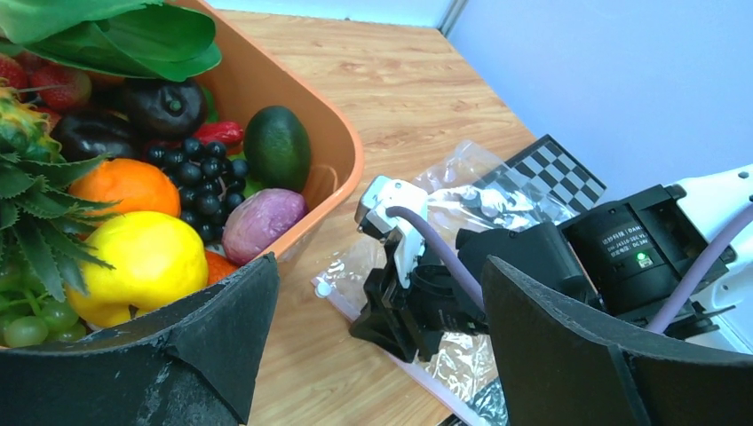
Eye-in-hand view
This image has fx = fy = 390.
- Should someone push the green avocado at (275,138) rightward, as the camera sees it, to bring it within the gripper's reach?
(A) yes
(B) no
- A
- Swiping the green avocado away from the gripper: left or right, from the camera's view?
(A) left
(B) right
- A
